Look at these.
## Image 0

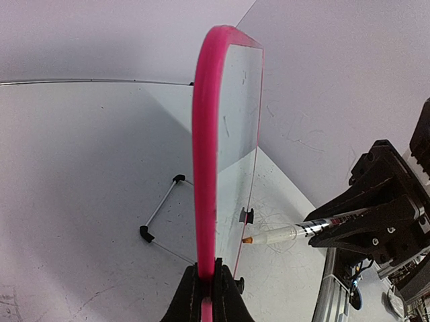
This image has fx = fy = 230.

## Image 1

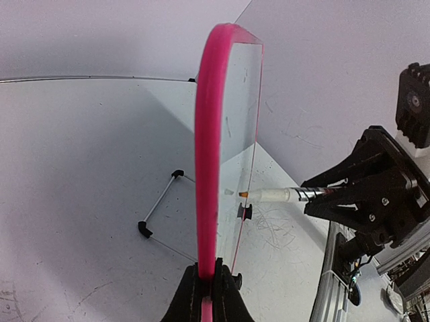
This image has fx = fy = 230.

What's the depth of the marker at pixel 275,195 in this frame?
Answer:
0.142 m
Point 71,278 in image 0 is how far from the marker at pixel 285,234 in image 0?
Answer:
0.227 m
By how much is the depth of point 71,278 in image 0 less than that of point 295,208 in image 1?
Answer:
0.410 m
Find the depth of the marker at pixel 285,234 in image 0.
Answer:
0.123 m
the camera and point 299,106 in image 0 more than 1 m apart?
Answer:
No
